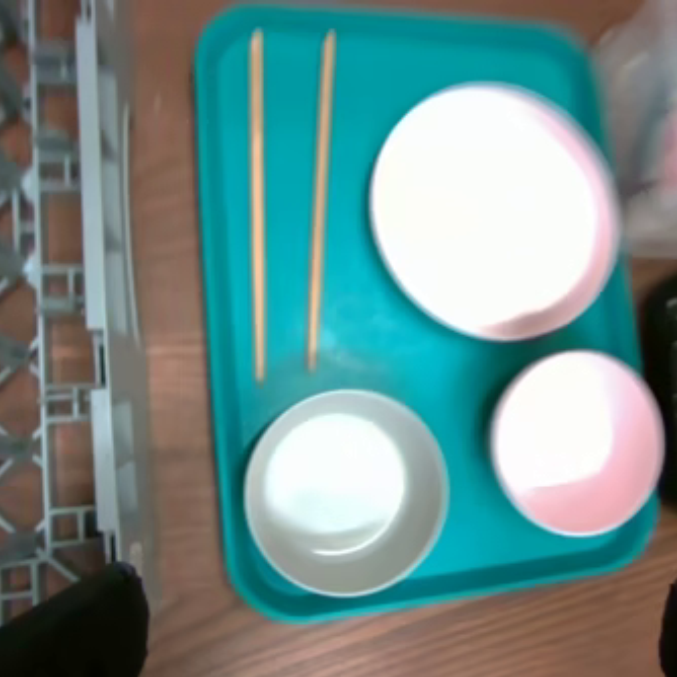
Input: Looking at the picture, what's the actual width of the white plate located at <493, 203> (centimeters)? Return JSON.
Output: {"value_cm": 18.7}
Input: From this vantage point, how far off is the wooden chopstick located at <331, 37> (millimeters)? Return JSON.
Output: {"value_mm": 468}
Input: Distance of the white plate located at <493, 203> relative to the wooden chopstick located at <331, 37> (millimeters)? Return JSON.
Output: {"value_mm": 165}
